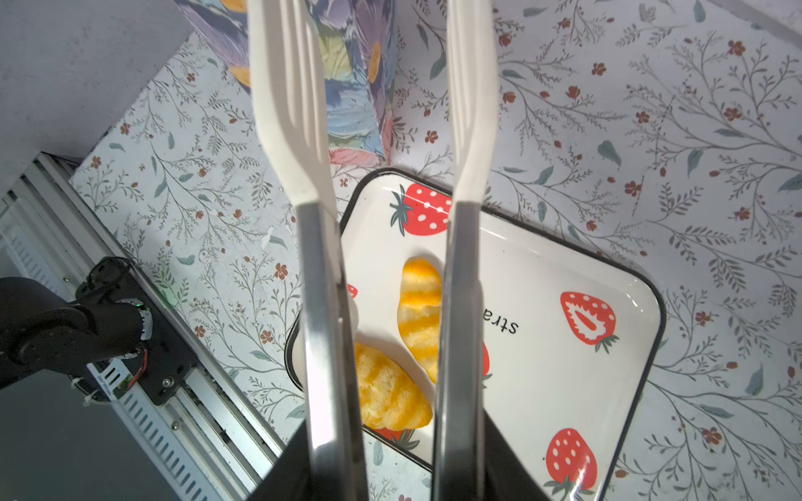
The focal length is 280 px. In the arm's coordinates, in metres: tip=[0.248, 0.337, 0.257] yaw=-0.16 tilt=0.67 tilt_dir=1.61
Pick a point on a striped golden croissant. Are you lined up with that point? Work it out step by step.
Striped golden croissant: at (421, 286)
Where the gripper would land if lowered straight down: (425, 334)
Gap right in the image ~ -0.003 m
Gap up in the image ~ 0.046 m
Image right, in the arm's axes = (cos(yaw), sin(yaw)) = (cos(-0.16), sin(-0.16)) = (0.987, -0.159)
Image up, in the arm's axes = (-sin(yaw), cos(yaw)) = (0.159, 0.987)
Move = gap right * image right + gap up * image up = -0.003 * (0.987, -0.159) + 0.046 * (0.159, 0.987) = (0.004, 0.046) m
Goal = tip + move = (0.248, 0.337) + (0.004, 0.046) = (0.252, 0.383) m
Length of the move = sqrt(0.004**2 + 0.046**2) = 0.046 m
Lined up (within 0.02 m)? 0.046 >= 0.02, so no
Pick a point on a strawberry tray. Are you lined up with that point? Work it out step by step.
Strawberry tray: at (574, 314)
Where the gripper would land if lowered straight down: (425, 334)
Gap right in the image ~ 0.159 m
Gap up in the image ~ 0.017 m
Image right, in the arm's axes = (cos(yaw), sin(yaw)) = (cos(-0.16), sin(-0.16)) = (0.987, -0.159)
Image up, in the arm's axes = (-sin(yaw), cos(yaw)) = (0.159, 0.987)
Move = gap right * image right + gap up * image up = 0.159 * (0.987, -0.159) + 0.017 * (0.159, 0.987) = (0.160, -0.009) m
Goal = tip + move = (0.248, 0.337) + (0.160, -0.009) = (0.408, 0.328) m
Length of the move = sqrt(0.160**2 + (-0.009)**2) = 0.160 m
Lined up (within 0.02 m)? 0.160 >= 0.02, so no
